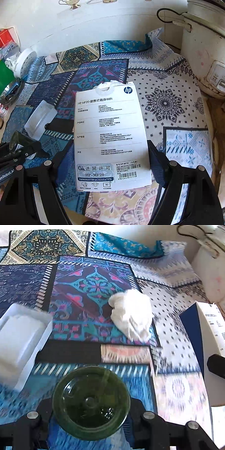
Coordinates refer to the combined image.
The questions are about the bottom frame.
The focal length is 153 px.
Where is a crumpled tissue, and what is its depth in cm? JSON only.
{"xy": [132, 317], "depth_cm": 24.0}
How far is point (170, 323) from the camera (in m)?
0.285
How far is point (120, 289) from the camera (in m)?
0.304
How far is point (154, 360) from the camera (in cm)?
23.1
